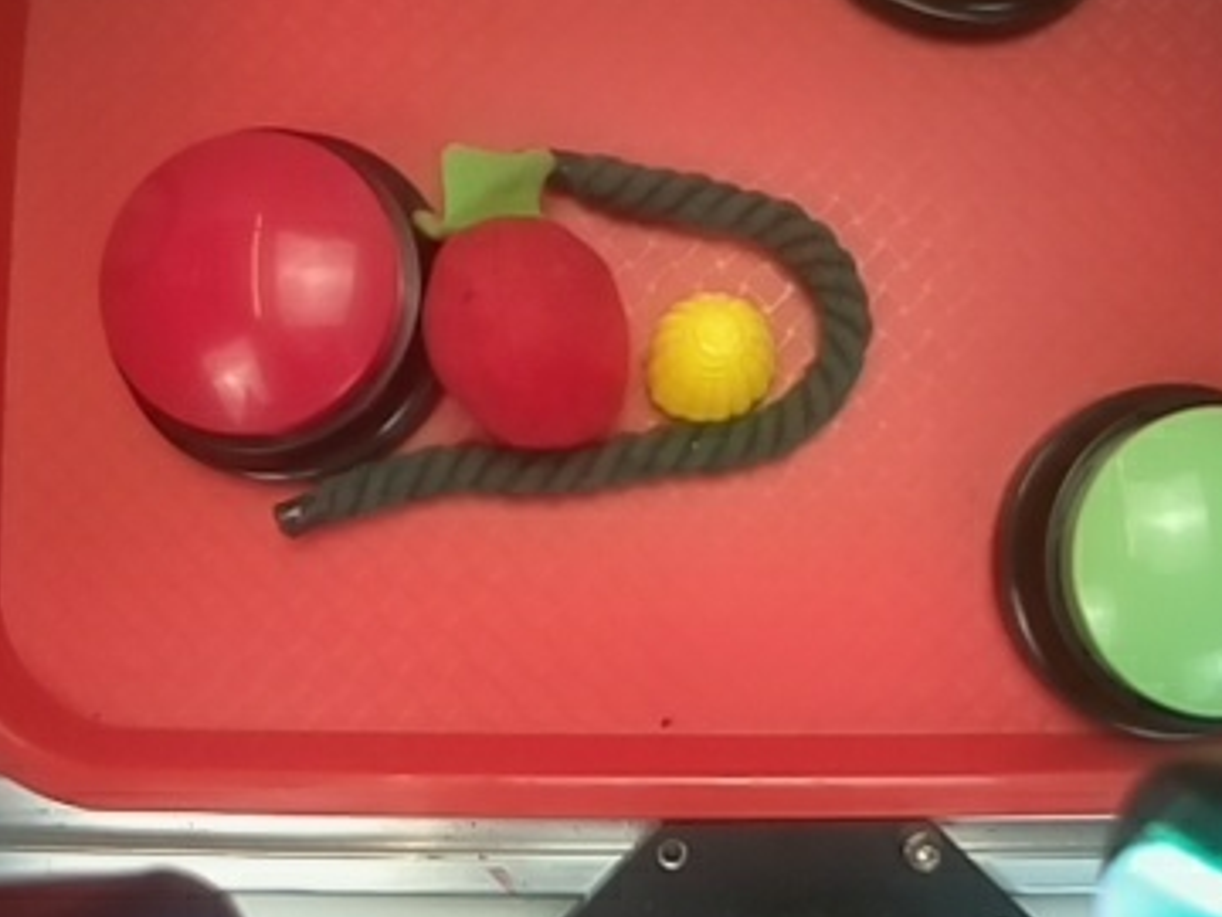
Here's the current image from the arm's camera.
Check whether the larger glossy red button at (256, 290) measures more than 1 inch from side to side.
Yes.
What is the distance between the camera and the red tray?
11.1 inches.
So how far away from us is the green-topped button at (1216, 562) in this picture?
9.8 inches.
